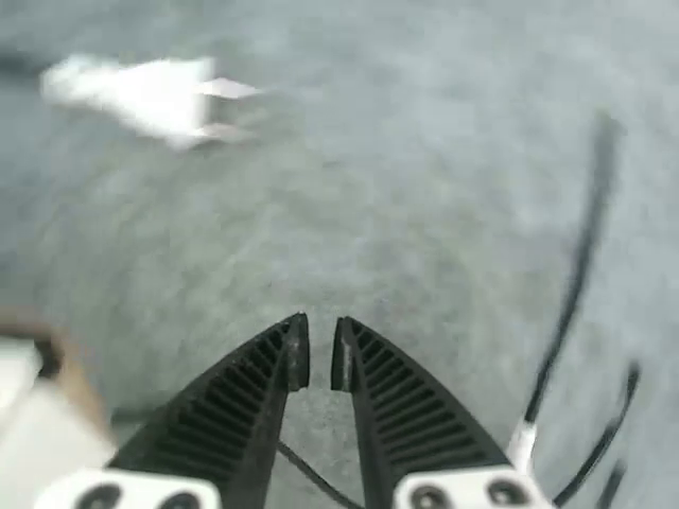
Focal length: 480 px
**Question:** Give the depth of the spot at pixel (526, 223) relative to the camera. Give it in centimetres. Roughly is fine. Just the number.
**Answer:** 19

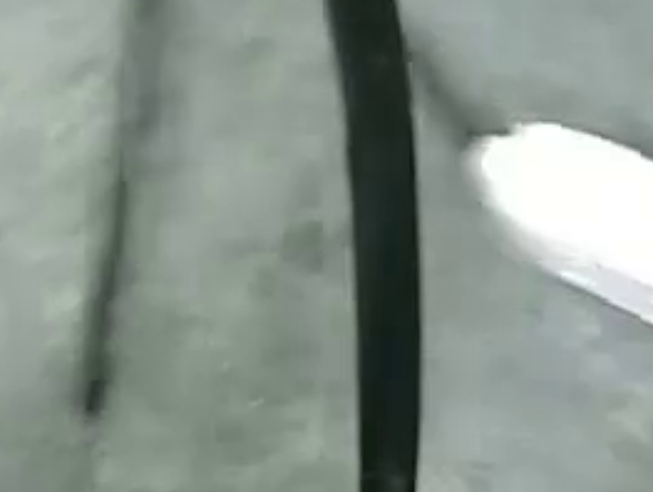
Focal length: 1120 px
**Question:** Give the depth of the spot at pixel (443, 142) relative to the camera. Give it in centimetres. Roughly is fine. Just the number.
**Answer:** 25

